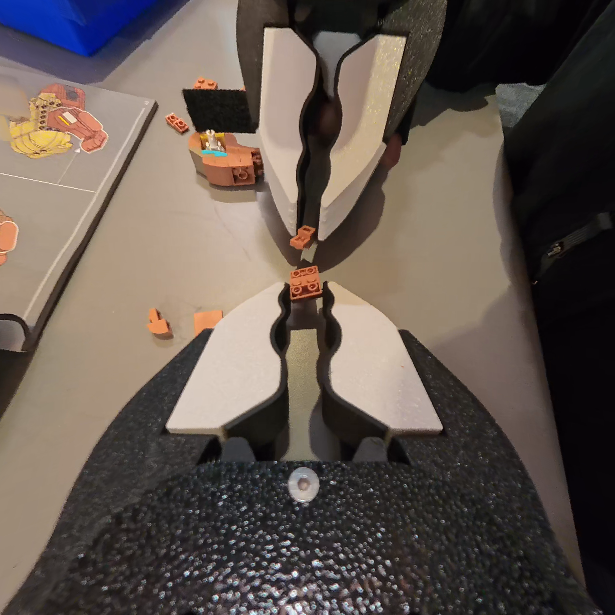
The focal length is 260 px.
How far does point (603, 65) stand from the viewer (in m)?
0.166

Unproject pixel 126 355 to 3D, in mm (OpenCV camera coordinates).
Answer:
(-97, 26, 141)

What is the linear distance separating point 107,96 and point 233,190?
12.3cm

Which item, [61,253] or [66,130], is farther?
[66,130]

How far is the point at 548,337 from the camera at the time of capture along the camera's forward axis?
7.10 inches

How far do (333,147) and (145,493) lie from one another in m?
0.145

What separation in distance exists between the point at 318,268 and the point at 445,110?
21.8 cm

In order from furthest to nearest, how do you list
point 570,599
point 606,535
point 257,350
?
point 606,535
point 257,350
point 570,599

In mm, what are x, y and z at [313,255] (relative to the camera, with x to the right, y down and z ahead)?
(4, -36, 177)

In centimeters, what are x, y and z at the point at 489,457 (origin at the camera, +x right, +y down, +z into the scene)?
(4.0, 3.3, 5.7)

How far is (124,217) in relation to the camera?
16.8 cm

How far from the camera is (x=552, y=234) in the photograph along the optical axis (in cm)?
18.8

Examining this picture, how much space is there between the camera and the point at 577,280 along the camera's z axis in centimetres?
16.7

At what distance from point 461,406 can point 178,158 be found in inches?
8.84

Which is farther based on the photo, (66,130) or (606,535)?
(66,130)

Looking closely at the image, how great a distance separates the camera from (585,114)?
0.174 m

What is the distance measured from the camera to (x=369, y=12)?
11.3 centimetres

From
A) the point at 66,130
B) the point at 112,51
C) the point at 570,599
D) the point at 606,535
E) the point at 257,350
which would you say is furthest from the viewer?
the point at 112,51

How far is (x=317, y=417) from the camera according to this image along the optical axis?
14.3 centimetres

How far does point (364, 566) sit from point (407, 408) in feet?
0.115

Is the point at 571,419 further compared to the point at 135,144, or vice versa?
the point at 135,144

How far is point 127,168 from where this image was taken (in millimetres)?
181

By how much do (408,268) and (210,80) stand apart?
0.222m
